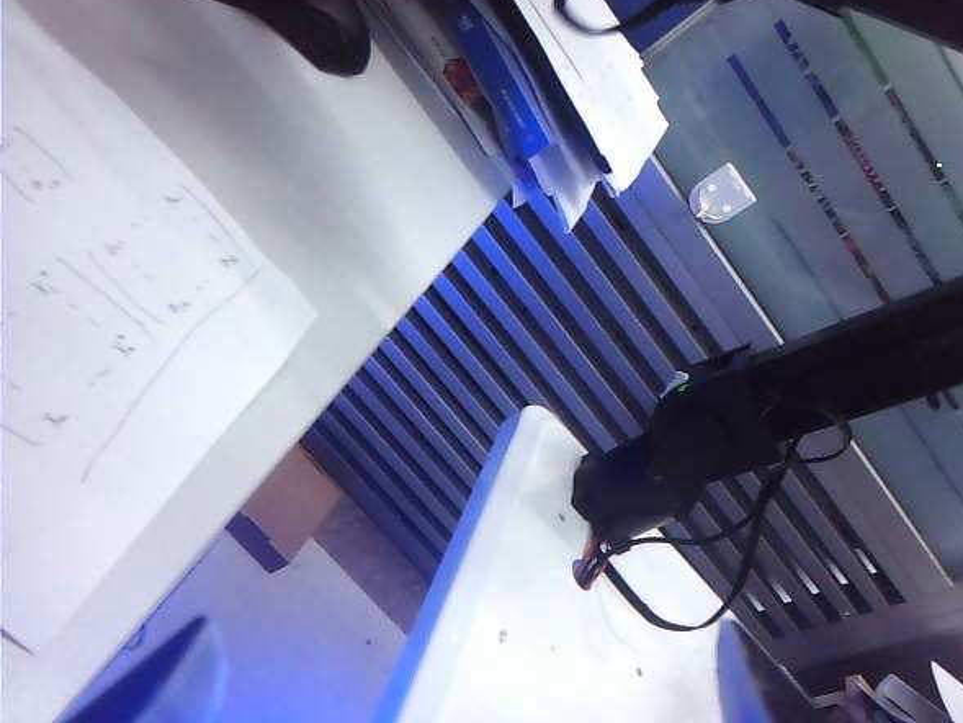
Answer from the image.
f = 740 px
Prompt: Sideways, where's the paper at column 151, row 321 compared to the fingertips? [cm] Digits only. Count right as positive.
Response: -15.8

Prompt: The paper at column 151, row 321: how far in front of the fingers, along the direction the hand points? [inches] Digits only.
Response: 8.5

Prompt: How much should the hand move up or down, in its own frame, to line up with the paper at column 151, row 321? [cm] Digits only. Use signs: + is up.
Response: -7.1

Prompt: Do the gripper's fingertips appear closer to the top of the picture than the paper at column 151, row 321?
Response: no

